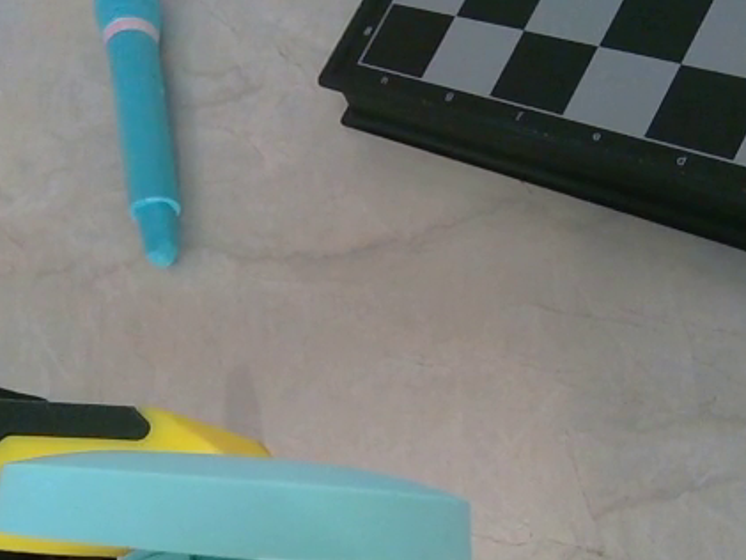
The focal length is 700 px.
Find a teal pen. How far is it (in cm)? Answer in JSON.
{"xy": [128, 13], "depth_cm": 46.9}
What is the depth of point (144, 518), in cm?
7.2
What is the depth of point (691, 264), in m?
0.337
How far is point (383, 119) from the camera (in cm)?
41.0
